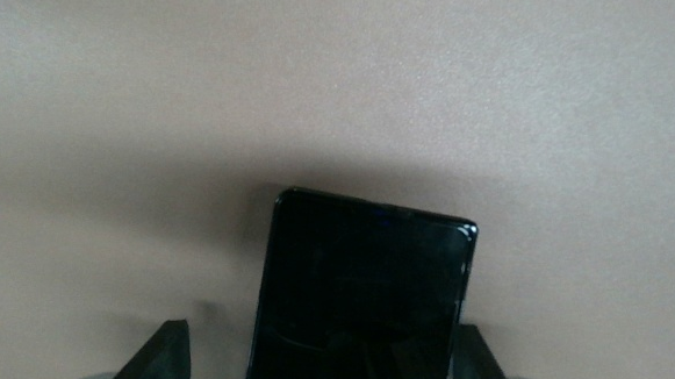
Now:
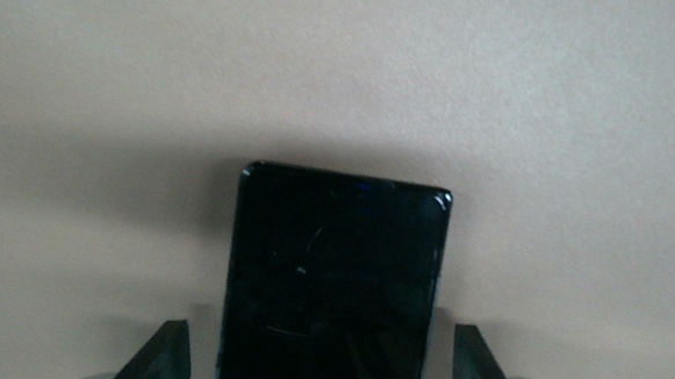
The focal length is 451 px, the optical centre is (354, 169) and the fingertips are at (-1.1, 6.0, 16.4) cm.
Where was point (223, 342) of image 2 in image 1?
[253, 356]
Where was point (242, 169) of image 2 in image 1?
[277, 196]
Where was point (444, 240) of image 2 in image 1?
[469, 270]
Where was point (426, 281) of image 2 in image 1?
[450, 309]
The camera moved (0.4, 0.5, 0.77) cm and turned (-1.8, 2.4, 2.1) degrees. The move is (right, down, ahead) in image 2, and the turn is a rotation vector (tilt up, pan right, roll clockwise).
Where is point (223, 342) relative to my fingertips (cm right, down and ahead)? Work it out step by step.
In image 1: (253, 356)
Lens distortion: small
With the camera's turn undone = (253, 356) rotated by (1.8, -2.4, -2.1) degrees = (241, 345)
Parallax in x = 241 - 223 = 18 px
Pixels from centre = 241 - 354 = -113 px
Depth = (focal length * move right - pixels from centre * move ahead) / parallax = (451 * 0.4 - (-113) * 0.77) / 18 = (180.4 - (-87.01)) / 18 = 267.41 / 18 = 14.9 cm
Right of the camera = (x - centre x) * depth / focal length = (223 - 354) * 14.9 / 451 = -4.3 cm
Down from the camera = (y - centre y) * depth / focal length = (342 - 169) * 14.9 / 451 = 5.7 cm
Offset = (right, down, depth) - fingertips = (-4.3, 5.7, 14.9) - (-1.1, 6.0, 16.4) = (-3.2, -0.3, -1.5) cm
Between the fingers? maybe
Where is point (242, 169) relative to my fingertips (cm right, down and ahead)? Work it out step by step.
In image 1: (277, 196)
Lens distortion: small
With the camera's turn undone = (277, 196) rotated by (1.8, -2.4, -2.1) degrees = (258, 185)
Parallax in x = 258 - 242 = 16 px
Pixels from centre = 258 - 354 = -96 px
Depth = (focal length * move right - pixels from centre * move ahead) / parallax = (451 * 0.4 - (-96) * 0.77) / 16 = (180.4 - (-73.92)) / 16 = 254.32 / 16 = 15.9 cm
Right of the camera = (x - centre x) * depth / focal length = (242 - 354) * 15.9 / 451 = -3.9 cm
Down from the camera = (y - centre y) * depth / focal length = (169 - 169) * 15.9 / 451 = 0.0 cm
Offset = (right, down, depth) - fingertips = (-3.9, 0.0, 15.9) - (-1.1, 6.0, 16.4) = (-2.8, -6.0, -0.5) cm
Between the fingers? no
